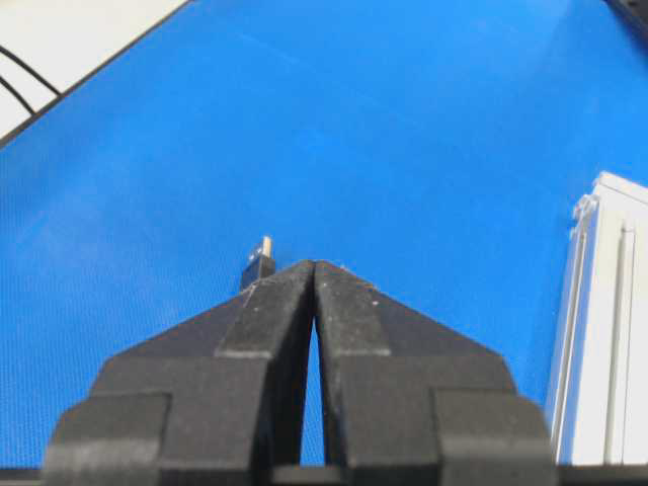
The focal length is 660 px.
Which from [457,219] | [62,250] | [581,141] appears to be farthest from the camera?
[581,141]

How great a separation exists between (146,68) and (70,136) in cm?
6.4

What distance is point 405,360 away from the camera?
0.302 feet

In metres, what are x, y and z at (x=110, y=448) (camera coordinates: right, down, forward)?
(-0.023, 0.021, 0.072)

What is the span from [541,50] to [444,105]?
11.1 centimetres

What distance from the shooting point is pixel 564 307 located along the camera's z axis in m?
0.303

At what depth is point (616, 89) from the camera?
0.437 m

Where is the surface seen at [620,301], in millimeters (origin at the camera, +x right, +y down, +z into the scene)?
(138, 22, 303)

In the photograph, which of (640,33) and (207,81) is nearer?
(207,81)

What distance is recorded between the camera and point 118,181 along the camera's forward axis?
0.986 feet

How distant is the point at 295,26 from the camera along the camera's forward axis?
0.403 meters

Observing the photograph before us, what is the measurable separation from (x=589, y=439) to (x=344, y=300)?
0.557ft

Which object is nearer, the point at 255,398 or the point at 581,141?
the point at 255,398

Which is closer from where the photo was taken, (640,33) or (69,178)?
(69,178)

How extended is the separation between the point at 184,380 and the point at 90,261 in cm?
20.1

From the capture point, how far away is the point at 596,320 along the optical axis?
0.287m

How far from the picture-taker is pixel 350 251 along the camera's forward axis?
0.302 metres

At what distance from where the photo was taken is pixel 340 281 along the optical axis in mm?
133

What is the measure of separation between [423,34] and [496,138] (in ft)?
0.319

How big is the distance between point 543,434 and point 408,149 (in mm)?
289

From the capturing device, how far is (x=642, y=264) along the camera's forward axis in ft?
1.055

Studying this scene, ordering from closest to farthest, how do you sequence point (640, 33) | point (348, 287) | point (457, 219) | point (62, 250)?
point (348, 287) → point (62, 250) → point (457, 219) → point (640, 33)

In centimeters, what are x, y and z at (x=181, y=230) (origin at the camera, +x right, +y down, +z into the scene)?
(-6.1, -1.0, 29.0)
